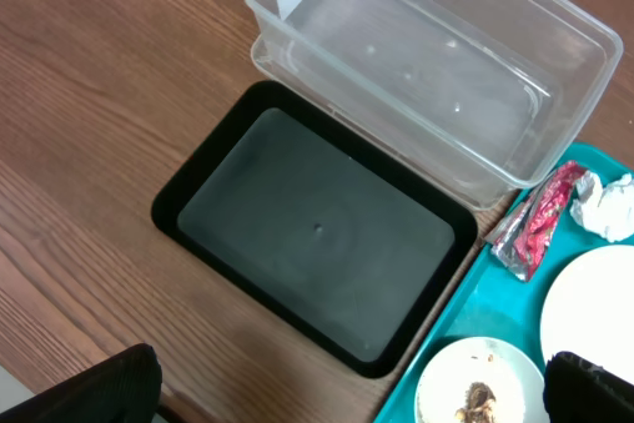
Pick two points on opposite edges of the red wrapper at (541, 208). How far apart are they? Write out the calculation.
Actual size: about 12.9 cm
Endpoints: (504, 264), (573, 161)
Size in pixels = sqrt((573 - 504)^2 + (264 - 161)^2) = 124 px
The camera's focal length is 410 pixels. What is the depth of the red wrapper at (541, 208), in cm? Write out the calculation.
Distance from the camera = focal length * actual size / size in pixels = 410 * 12.9 / 124 = 42.7 cm
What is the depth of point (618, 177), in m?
0.44
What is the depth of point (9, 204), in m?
0.40
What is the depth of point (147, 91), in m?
0.43
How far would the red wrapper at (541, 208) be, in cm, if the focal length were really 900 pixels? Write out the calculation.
Distance from the camera = focal length * actual size / size in pixels = 900 * 12.9 / 124 = 93.6 cm
